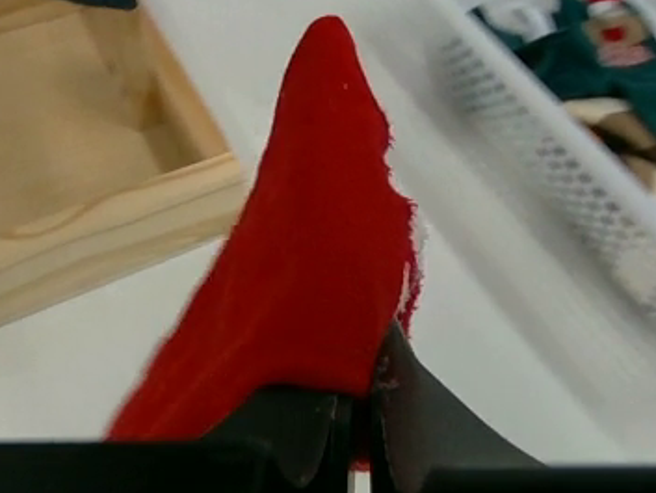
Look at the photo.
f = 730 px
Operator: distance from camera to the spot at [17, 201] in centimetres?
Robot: 42.6
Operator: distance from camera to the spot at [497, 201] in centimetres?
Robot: 45.3
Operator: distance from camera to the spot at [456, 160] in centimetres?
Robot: 47.0
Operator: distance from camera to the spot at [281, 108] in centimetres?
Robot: 13.3
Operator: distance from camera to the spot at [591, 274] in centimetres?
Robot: 42.5
